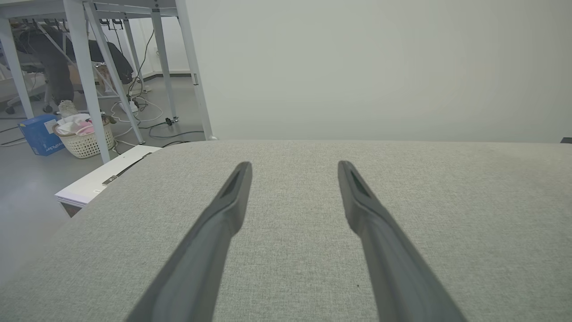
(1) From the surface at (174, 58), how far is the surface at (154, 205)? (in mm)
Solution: Roughly 2804mm in a straight line.
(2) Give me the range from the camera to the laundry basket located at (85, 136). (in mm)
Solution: It's roughly 1114mm from the lens.
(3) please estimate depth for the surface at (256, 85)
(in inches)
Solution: Its depth is about 25.9in.
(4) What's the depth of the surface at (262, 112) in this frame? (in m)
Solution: The depth is 0.703m.
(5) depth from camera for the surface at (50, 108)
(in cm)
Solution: Maybe 182.6cm.
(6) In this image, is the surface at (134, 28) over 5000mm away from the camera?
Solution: No.
